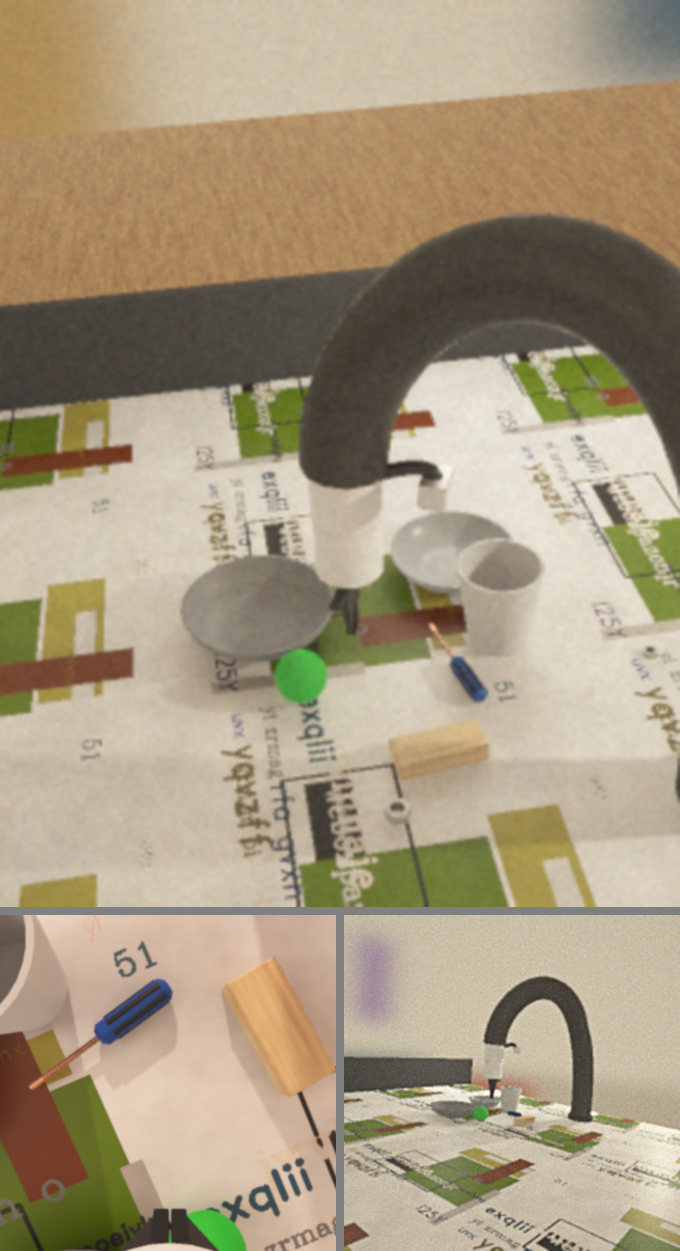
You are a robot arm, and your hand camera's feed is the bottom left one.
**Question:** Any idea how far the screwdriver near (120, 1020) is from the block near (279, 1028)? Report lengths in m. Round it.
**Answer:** 0.10 meters

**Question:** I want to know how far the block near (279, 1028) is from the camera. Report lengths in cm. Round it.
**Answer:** 20 centimeters

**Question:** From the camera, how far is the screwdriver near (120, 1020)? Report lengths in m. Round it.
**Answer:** 0.20 meters

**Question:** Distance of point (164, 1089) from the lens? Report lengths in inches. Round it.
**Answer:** 9 inches

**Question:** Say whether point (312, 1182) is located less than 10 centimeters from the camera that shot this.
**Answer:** No

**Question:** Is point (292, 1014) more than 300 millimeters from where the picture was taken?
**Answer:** No

